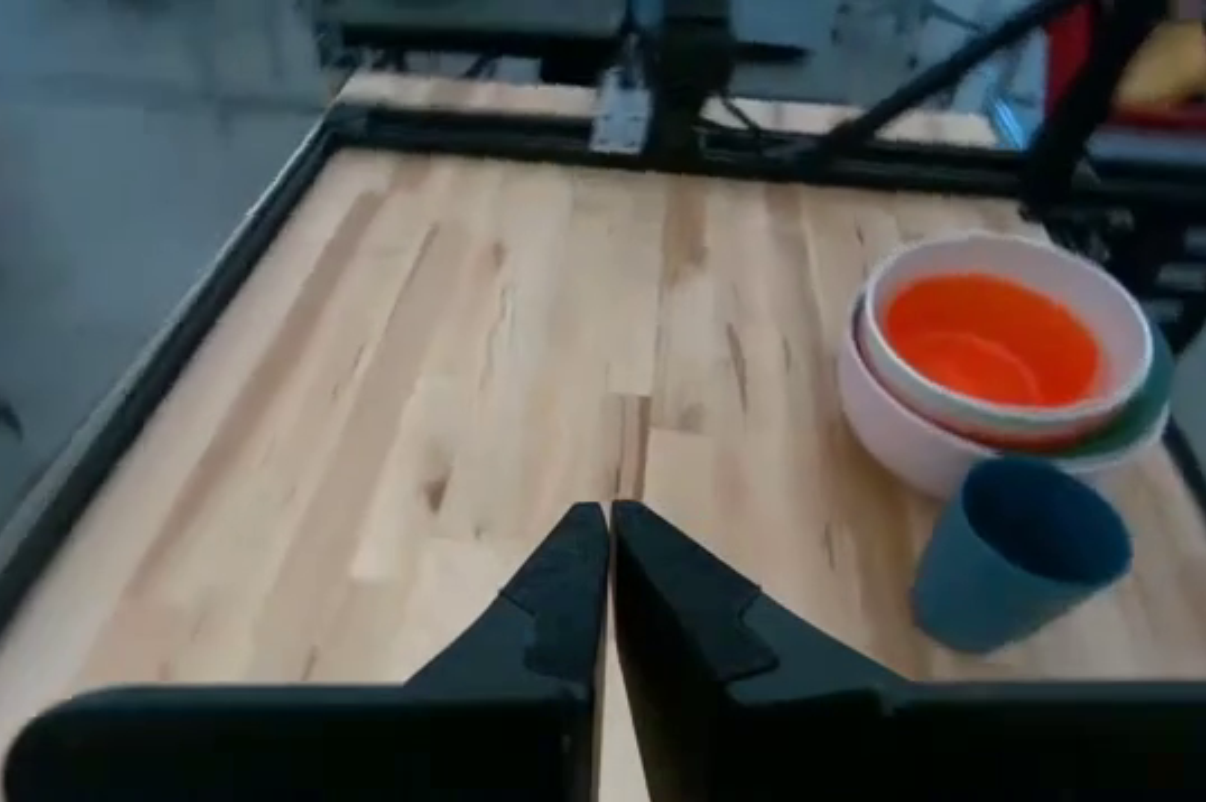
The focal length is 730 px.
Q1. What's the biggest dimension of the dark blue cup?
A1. The real-world length of the dark blue cup comes to approximately 10.9 cm.

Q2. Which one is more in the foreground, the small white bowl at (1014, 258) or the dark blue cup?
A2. For the small white bowl at (1014, 258) versus the dark blue cup, closer to the camera is the dark blue cup.

